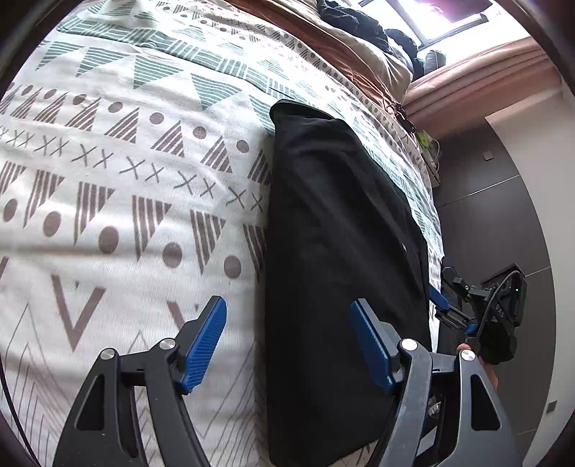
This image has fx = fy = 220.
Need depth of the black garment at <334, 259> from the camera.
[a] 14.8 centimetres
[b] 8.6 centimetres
[a] 14.8 centimetres
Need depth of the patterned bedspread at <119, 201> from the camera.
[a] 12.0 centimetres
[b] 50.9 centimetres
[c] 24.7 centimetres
[a] 12.0 centimetres
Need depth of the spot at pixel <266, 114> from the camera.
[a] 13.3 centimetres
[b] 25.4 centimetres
[b] 25.4 centimetres
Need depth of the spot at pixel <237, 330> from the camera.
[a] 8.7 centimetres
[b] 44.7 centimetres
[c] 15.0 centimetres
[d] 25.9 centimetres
[c] 15.0 centimetres
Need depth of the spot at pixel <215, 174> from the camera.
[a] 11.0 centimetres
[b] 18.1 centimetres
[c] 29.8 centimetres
[b] 18.1 centimetres
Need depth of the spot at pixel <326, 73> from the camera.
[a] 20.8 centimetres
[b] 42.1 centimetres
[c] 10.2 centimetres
[b] 42.1 centimetres
